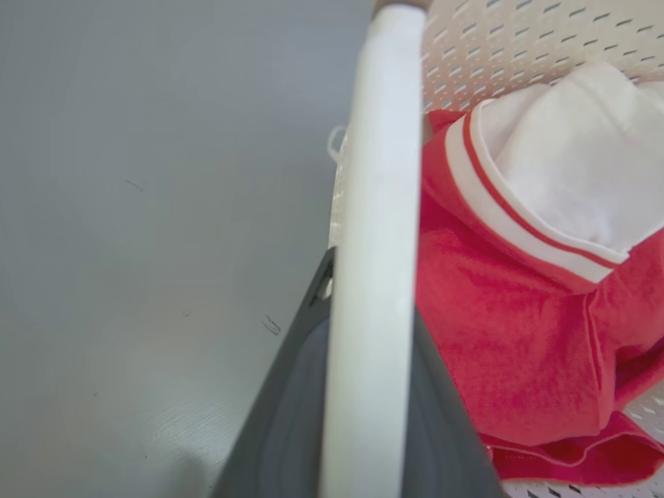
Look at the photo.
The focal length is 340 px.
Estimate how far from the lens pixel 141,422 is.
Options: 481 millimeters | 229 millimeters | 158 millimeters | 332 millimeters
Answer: 332 millimeters
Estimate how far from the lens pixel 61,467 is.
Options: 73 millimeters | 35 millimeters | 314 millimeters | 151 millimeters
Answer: 314 millimeters
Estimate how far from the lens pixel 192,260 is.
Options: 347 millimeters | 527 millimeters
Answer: 347 millimeters
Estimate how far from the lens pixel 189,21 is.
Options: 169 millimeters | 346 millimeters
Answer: 346 millimeters
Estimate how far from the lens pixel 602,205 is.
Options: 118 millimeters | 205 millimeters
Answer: 118 millimeters
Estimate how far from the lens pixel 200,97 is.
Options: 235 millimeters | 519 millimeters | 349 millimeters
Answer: 349 millimeters
